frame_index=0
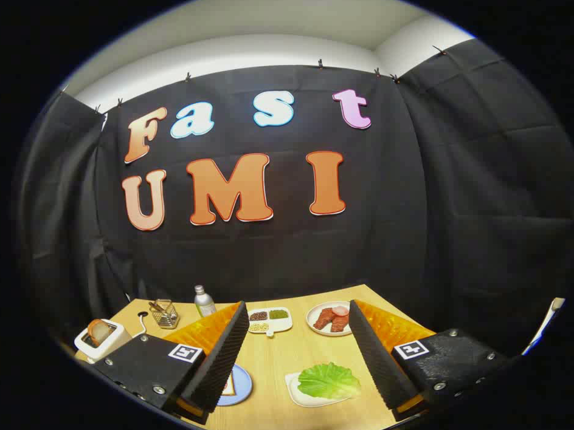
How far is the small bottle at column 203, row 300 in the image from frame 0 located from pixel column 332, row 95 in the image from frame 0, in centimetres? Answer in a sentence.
Taking depth into account, the small bottle at column 203, row 300 in the image from frame 0 and pixel column 332, row 95 in the image from frame 0 are 113.7 centimeters apart.
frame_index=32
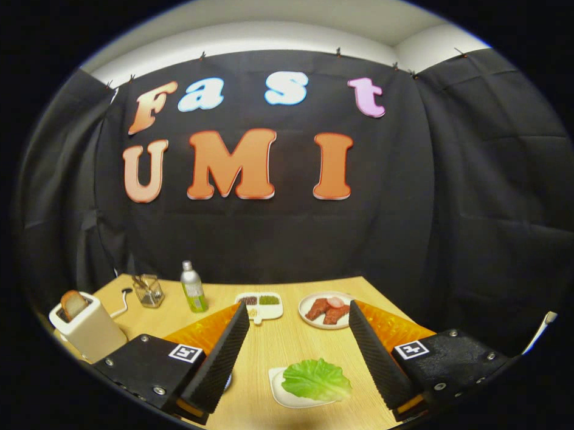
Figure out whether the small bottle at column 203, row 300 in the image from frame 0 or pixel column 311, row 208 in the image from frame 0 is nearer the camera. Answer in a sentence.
From the camera's viewpoint, the closer of pixel column 311, row 208 in the image from frame 0 and the small bottle at column 203, row 300 in the image from frame 0 is the small bottle at column 203, row 300 in the image from frame 0.
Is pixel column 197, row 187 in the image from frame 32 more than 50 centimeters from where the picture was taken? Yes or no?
Yes
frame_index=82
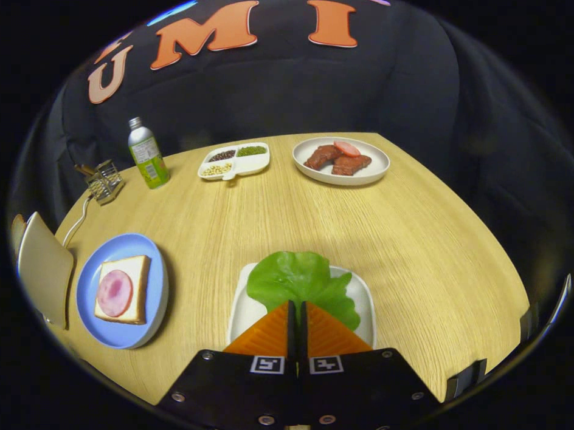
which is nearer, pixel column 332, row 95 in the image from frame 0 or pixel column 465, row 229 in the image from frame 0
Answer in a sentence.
In the comparison between pixel column 332, row 95 in the image from frame 0 and pixel column 465, row 229 in the image from frame 0, the closer to the camera is pixel column 465, row 229 in the image from frame 0.
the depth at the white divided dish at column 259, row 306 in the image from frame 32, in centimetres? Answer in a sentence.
The distance between the lens and the white divided dish at column 259, row 306 in the image from frame 32 is 54.2 centimeters.
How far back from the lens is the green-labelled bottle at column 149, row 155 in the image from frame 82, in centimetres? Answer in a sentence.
Looking through the camera, the green-labelled bottle at column 149, row 155 in the image from frame 82 is about 32.9 centimeters away.
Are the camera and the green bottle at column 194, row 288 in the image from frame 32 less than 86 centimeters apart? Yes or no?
Yes
